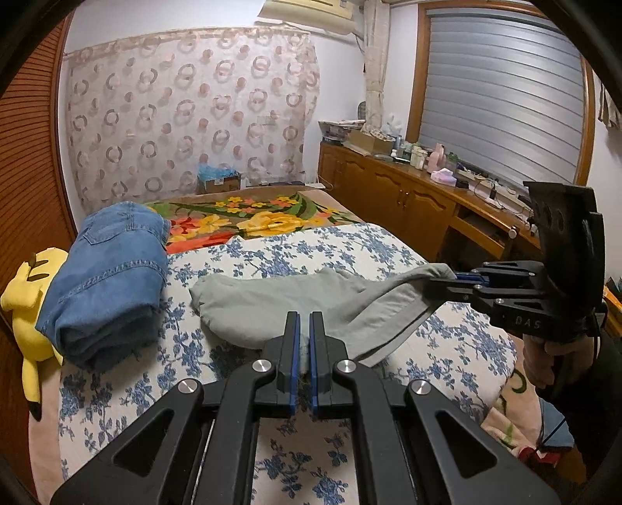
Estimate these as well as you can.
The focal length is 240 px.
- checking depth order, the flowered blanket seen at (249, 218) or the blue-flowered bedspread seen at (296, 253) nearer the camera?
= blue-flowered bedspread
- Does the wooden sideboard seen at (408, 194) appear deeper in the image than the spot at (313, 145)? Reply YES or NO.
= NO
- In this picture, how far from the camera is the spot at (297, 333) in cm? No need to be exact.
= 11
- Where along the depth axis is the spot at (105, 298), counting from the camera in cm? No need to be exact.
= 18
